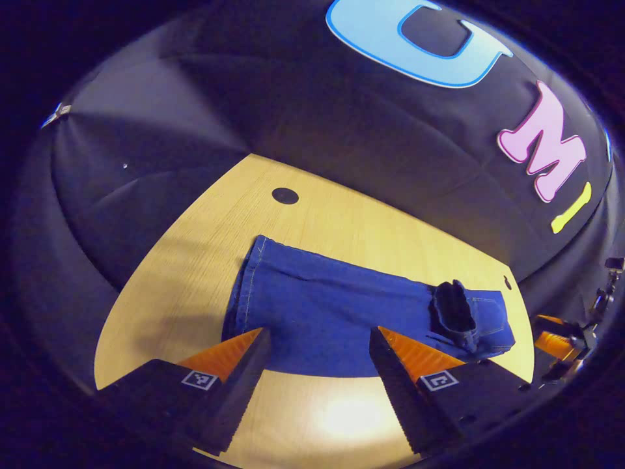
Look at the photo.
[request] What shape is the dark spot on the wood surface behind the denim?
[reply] It is round, appearing as an oval from this angle.
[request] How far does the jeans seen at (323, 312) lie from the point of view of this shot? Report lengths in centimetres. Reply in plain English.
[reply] It's about 26.9 centimetres away.
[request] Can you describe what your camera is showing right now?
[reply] I see a blue denim garment, which looks like folded jeans, lying on a light wood surface with my two gripper fingers in front of it. Dark fabric hangs behind the surface, with large colourful letters on it. Another orange and black device is partly visible at the right side.
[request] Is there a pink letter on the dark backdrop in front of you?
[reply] Yes, there is.
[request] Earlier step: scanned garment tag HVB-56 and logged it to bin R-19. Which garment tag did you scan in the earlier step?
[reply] I scanned garment tag HVB-56.
